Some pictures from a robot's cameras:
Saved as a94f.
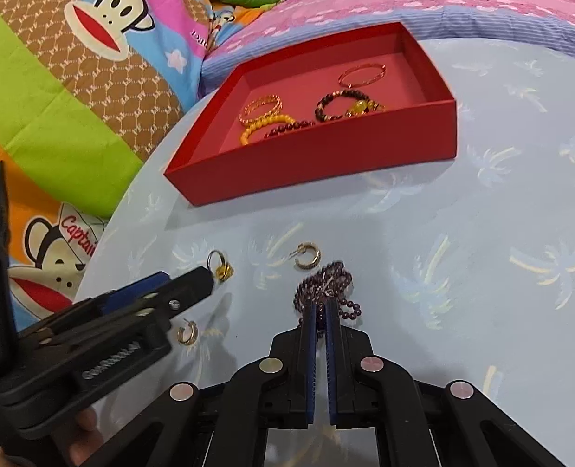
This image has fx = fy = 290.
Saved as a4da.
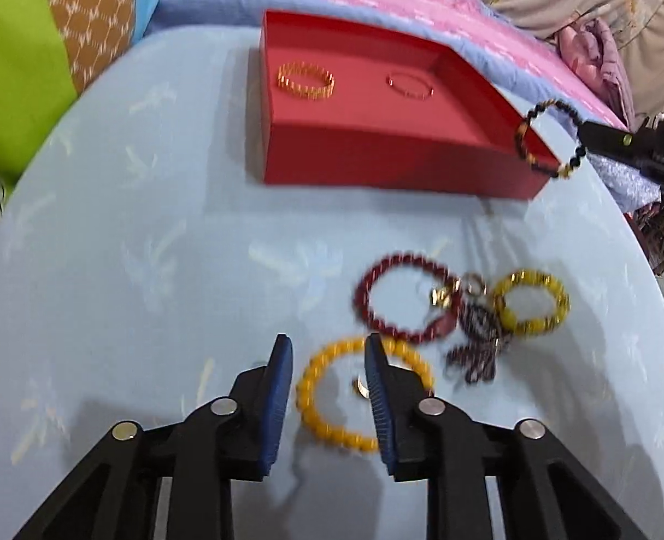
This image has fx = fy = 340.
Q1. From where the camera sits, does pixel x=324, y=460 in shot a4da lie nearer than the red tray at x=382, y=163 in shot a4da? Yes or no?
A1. yes

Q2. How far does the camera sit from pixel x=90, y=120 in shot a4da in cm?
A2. Pixel x=90, y=120 in shot a4da sits 20.3cm from the camera.

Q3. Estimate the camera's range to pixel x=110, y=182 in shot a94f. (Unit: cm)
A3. Looking through the camera, pixel x=110, y=182 in shot a94f is about 38.1cm away.

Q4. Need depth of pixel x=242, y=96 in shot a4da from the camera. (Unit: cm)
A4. Looking through the camera, pixel x=242, y=96 in shot a4da is about 25.6cm away.

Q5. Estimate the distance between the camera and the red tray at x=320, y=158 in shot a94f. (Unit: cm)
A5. Along the camera's viewing axis, the red tray at x=320, y=158 in shot a94f is 20.5cm out.

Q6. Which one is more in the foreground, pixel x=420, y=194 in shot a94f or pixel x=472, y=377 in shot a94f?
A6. Between pixel x=472, y=377 in shot a94f and pixel x=420, y=194 in shot a94f, the nearer to the camera turns out to be pixel x=472, y=377 in shot a94f.

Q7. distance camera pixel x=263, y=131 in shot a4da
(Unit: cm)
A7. Measured from the camera, pixel x=263, y=131 in shot a4da is 20.8cm away.

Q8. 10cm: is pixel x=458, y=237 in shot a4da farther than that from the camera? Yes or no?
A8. yes

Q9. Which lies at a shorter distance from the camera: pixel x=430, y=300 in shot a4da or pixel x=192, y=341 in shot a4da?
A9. In the depth comparison of pixel x=430, y=300 in shot a4da and pixel x=192, y=341 in shot a4da, the closer one is pixel x=192, y=341 in shot a4da.

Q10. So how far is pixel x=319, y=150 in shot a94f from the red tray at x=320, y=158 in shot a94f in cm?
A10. Pixel x=319, y=150 in shot a94f and the red tray at x=320, y=158 in shot a94f sit about 0.8cm from each other.

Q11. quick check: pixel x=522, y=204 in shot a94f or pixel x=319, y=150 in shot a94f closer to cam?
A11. Pixel x=522, y=204 in shot a94f and pixel x=319, y=150 in shot a94f differ in depth, and the closer of them is pixel x=522, y=204 in shot a94f.

